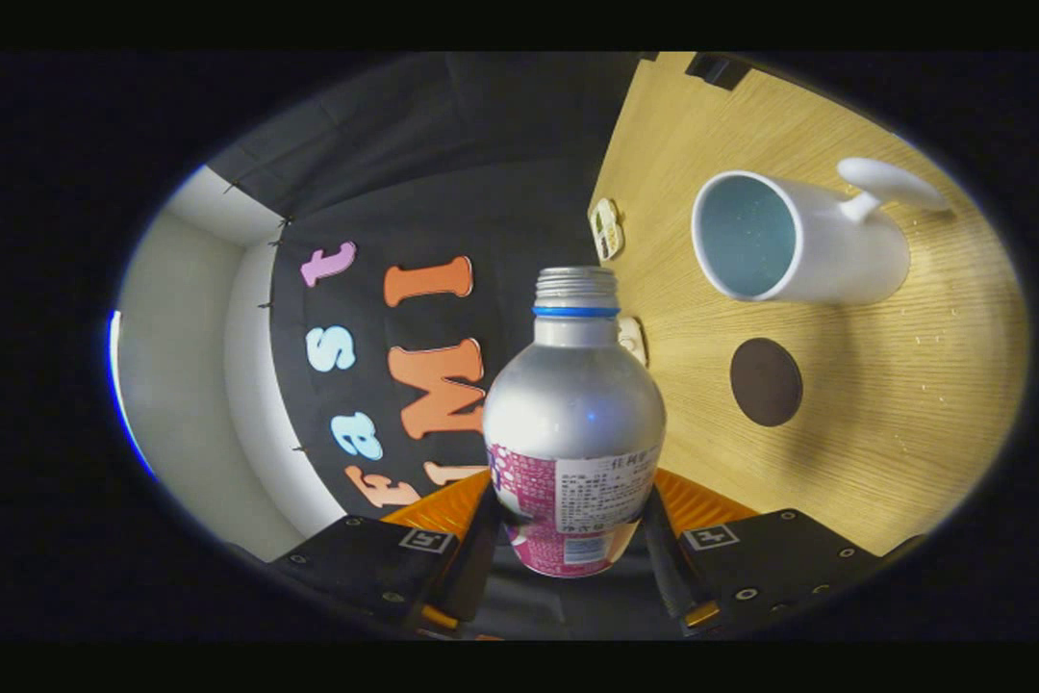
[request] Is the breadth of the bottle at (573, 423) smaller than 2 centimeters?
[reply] No
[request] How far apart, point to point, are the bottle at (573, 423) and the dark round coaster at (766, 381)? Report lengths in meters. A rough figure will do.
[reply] 0.19 meters
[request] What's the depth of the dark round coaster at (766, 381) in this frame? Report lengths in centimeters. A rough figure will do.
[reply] 20 centimeters
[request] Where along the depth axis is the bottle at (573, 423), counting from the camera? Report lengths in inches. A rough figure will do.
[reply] 3 inches
